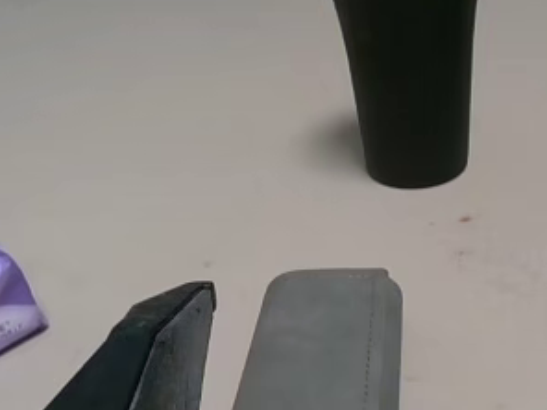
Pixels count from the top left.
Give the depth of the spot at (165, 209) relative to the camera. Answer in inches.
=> 16.7
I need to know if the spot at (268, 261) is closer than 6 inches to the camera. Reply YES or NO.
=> NO.
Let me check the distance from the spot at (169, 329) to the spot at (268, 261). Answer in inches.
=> 10.3
